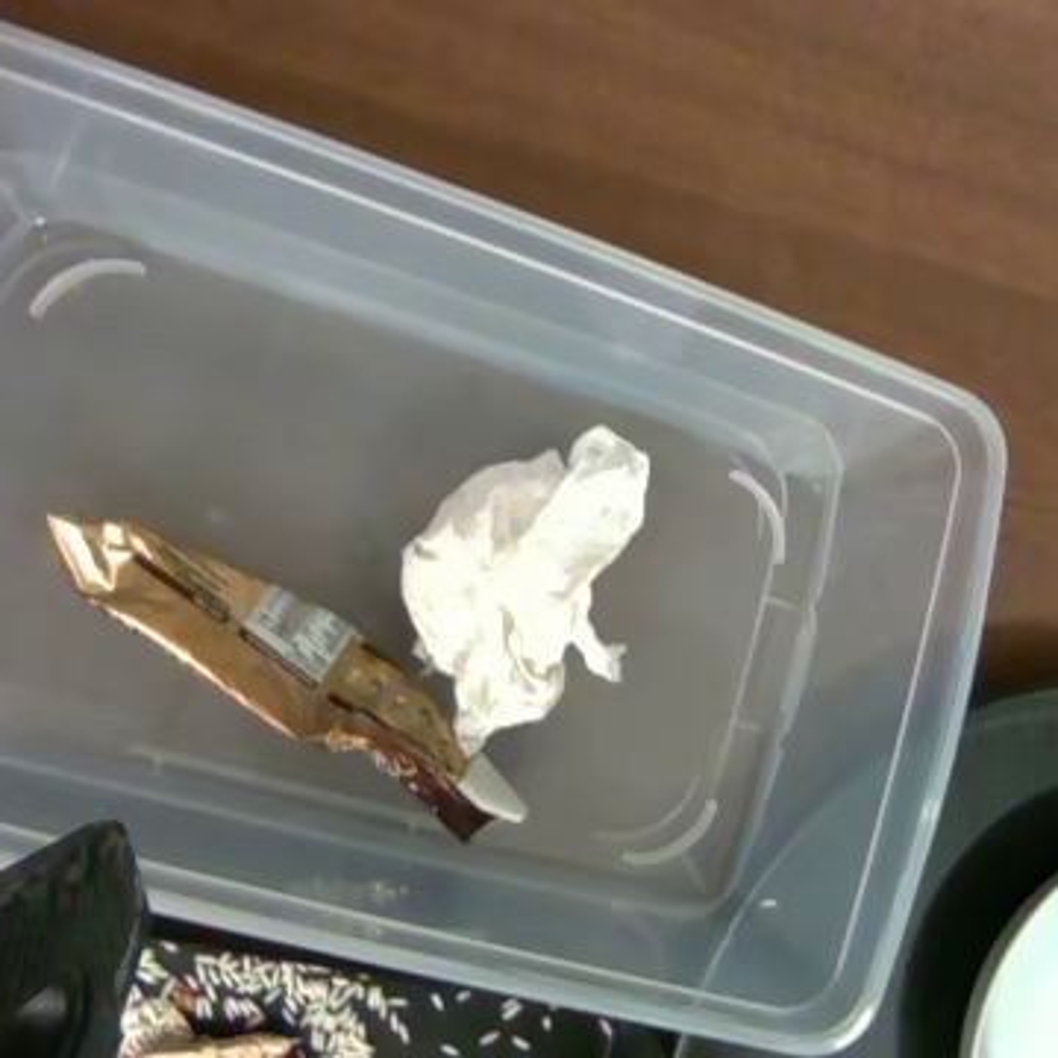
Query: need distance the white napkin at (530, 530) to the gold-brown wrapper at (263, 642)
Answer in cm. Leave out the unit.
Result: 9.0
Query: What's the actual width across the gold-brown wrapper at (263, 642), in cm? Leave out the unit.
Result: 3.7
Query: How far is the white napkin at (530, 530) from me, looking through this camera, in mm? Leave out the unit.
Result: 301
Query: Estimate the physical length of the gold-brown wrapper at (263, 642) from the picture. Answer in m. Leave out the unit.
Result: 0.144
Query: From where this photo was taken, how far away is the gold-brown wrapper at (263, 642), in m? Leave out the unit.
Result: 0.297
